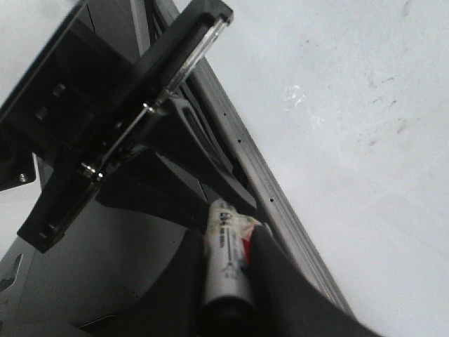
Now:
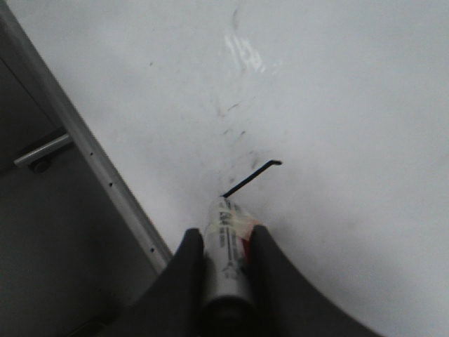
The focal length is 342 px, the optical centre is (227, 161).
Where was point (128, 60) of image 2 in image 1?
[284, 37]
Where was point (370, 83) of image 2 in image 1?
out of view
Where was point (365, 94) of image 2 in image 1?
out of view
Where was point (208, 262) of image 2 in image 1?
on the gripper
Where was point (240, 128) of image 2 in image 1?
[392, 98]
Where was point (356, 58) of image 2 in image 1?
out of view
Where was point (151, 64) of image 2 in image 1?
[307, 41]
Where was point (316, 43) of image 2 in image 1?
out of view
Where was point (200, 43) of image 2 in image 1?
[364, 26]
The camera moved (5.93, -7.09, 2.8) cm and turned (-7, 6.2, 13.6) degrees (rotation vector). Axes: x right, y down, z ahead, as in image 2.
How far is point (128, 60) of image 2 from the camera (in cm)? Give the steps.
Match in image 1: (284, 37)
Lens distortion: small
Without the rotation = (284, 37) rotated by (7, -6.2, -13.6) degrees = (212, -17)
Shift in x = 212 − 128 = 84 px
Pixels from centre = 212 − 227 = -15 px
Depth = (focal length × move right − pixels from centre × move ahead) ÷ shift = (342 × 5.93 − (-15) × 2.8) ÷ 84 = (2028.06 − (-42)) ÷ 84 = 2070.06 ÷ 84 = 24.6 cm
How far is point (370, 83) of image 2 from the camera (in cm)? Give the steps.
Match in image 1: out of view, so can't triangulate
Depth ≈ 15.9 cm
